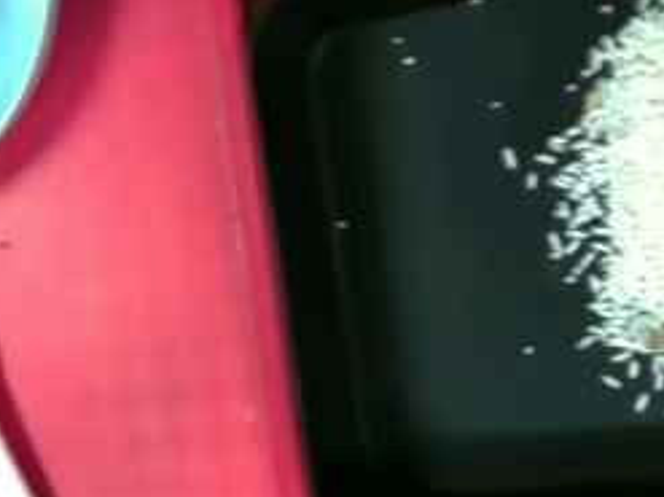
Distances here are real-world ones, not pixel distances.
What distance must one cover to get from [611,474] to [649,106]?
0.121 meters

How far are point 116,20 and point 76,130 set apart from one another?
0.144 ft

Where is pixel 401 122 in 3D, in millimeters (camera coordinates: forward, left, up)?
(300, -24, 43)

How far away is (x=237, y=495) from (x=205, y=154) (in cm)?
12.8

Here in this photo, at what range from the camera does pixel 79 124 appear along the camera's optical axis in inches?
12.90

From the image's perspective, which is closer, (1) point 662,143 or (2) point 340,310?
(1) point 662,143

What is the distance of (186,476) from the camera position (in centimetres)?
32.9

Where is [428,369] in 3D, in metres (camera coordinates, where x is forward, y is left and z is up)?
(0.305, -0.033, -0.042)

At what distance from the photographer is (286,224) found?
0.922 feet

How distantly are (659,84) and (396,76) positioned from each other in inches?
3.30

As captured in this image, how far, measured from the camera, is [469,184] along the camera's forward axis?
0.296m

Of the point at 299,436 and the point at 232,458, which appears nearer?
the point at 299,436

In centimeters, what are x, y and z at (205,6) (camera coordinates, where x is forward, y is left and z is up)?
(31.2, 4.6, 8.7)

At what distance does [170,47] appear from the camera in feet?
1.040

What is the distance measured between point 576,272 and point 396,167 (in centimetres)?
6.9

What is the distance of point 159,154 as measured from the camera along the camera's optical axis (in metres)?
0.321

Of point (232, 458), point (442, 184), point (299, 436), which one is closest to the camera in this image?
point (299, 436)

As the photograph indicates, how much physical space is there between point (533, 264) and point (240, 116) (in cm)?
11.4

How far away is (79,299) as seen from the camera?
13.13 inches

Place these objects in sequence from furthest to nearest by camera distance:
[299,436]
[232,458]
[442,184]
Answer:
[232,458] → [442,184] → [299,436]

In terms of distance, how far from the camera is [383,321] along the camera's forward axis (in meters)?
0.307

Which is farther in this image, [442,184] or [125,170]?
[125,170]

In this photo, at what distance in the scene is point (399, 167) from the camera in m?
0.301
